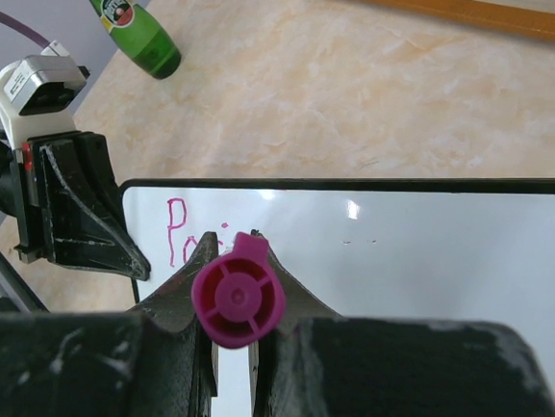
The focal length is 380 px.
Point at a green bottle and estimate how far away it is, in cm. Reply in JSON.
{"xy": [138, 36], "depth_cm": 52.8}
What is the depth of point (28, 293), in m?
0.54
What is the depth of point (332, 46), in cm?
43.9
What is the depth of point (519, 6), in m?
0.34
